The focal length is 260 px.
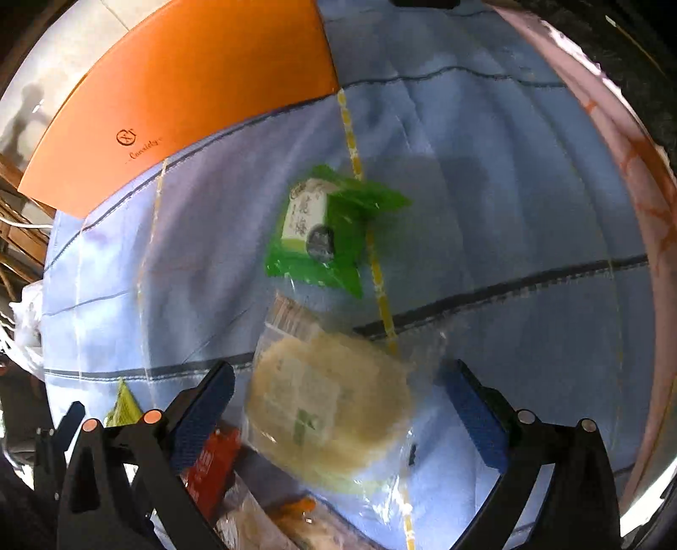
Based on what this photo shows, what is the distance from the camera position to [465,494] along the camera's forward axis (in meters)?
0.091

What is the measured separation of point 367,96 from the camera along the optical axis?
14.3 cm

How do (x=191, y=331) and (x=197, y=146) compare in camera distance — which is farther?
(x=197, y=146)

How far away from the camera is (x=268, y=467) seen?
0.115 meters

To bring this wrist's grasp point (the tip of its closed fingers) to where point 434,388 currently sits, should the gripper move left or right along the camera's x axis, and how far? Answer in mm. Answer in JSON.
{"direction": "right", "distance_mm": 41}

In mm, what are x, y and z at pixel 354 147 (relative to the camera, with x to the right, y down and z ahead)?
(7, -81, 137)

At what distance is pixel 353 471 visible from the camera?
0.292 feet

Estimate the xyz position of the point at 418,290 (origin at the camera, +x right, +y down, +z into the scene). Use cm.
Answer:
(3.5, 0.2, 11.5)

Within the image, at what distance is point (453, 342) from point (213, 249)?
0.141 meters

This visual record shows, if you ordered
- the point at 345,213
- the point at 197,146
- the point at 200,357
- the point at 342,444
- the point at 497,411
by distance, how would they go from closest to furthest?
the point at 497,411 → the point at 342,444 → the point at 345,213 → the point at 200,357 → the point at 197,146

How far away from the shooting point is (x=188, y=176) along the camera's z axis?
0.161m

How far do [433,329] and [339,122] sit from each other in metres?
0.136

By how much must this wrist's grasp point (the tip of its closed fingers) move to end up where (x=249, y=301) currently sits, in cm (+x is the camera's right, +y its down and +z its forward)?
(-5.0, -2.8, 0.4)

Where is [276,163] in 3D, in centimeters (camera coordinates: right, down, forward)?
(-4.0, -7.6, 14.7)

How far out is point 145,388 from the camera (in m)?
0.139

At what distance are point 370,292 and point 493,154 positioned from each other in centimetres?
10.8

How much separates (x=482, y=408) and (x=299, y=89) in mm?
214

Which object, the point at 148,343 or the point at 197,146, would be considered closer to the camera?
the point at 148,343

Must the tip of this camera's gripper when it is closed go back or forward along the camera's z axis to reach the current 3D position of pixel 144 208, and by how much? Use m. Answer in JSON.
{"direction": "forward", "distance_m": 0.036}

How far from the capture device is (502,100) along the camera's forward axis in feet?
0.401

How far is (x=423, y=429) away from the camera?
0.104 meters

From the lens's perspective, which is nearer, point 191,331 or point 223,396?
point 223,396

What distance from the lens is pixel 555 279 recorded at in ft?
0.333

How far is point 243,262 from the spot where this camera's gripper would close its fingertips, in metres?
0.075

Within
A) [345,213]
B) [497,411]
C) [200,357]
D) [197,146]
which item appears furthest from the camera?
[197,146]

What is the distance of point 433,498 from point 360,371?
8.7cm

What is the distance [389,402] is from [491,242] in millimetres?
87
